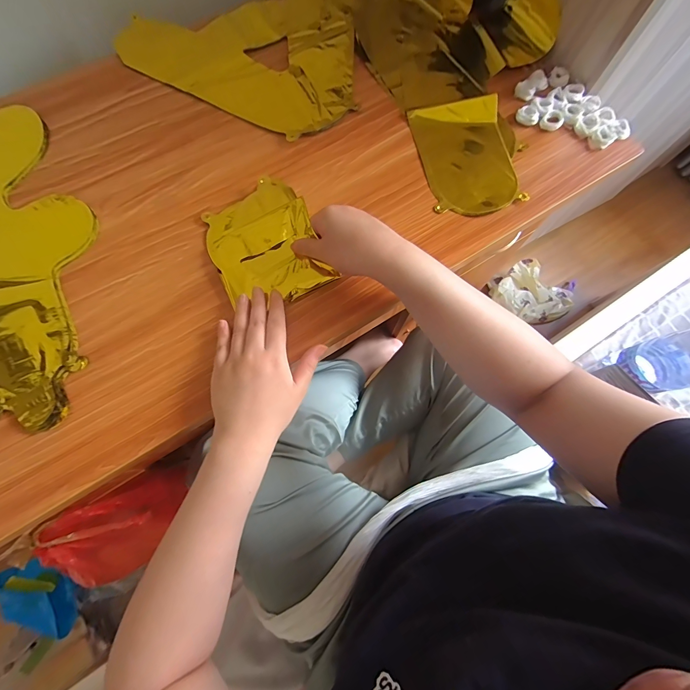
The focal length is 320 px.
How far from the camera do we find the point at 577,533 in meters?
0.22

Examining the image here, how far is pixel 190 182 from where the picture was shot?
16.76 inches

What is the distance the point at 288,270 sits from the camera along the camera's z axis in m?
0.38

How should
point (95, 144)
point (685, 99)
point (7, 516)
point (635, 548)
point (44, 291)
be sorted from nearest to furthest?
point (635, 548)
point (7, 516)
point (44, 291)
point (95, 144)
point (685, 99)

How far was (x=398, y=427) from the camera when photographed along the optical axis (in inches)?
23.19

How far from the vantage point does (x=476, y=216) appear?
41.5 centimetres

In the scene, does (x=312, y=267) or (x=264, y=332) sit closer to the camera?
(x=264, y=332)

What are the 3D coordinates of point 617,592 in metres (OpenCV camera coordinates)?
(0.156, 0.141, 0.185)

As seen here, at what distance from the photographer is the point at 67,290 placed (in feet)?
1.23

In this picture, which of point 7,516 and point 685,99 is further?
point 685,99

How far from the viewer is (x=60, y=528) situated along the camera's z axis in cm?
42.8

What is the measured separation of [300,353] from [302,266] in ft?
0.34

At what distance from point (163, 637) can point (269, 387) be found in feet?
0.73

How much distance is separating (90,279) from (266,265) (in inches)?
8.16

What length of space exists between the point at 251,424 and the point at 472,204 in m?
0.38

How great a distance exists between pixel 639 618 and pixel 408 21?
730 mm

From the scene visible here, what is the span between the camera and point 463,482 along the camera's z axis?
49.2 cm

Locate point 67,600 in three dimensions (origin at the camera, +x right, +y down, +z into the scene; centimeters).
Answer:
(-68.3, 62.7, 79.8)

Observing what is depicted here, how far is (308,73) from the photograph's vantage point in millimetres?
473

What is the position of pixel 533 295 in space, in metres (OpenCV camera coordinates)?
(0.644, -0.169, 1.109)

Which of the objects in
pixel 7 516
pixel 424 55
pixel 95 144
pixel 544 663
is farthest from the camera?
pixel 424 55

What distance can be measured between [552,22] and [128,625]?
0.87 metres

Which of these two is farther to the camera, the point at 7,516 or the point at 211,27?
the point at 211,27
